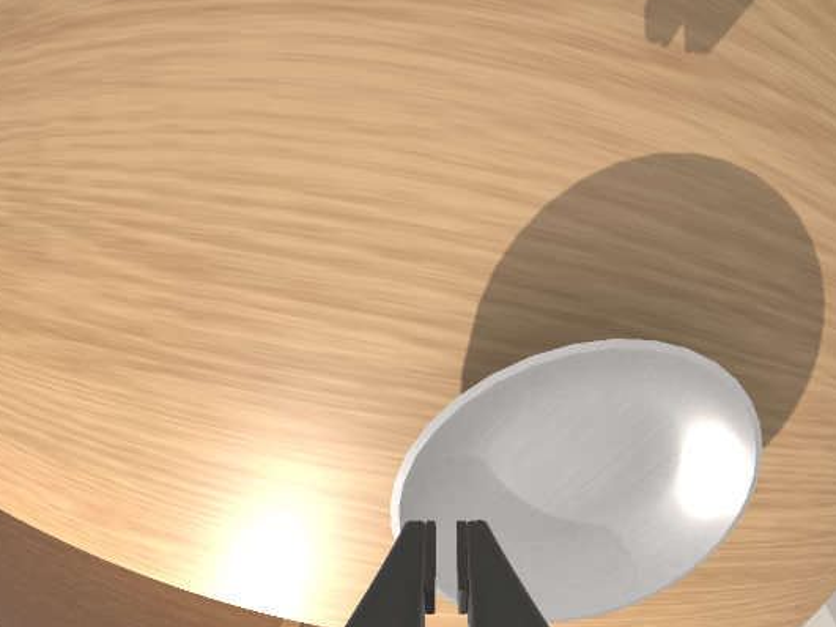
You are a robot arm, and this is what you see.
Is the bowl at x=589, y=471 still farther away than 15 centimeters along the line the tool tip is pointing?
no
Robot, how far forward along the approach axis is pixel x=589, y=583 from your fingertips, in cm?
5.2 centimeters
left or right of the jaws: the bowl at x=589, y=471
right
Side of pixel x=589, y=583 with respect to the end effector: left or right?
right
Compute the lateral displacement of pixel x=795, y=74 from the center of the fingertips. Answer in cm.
12.5 centimeters to the right
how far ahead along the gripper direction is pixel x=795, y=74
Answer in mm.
62 millimeters
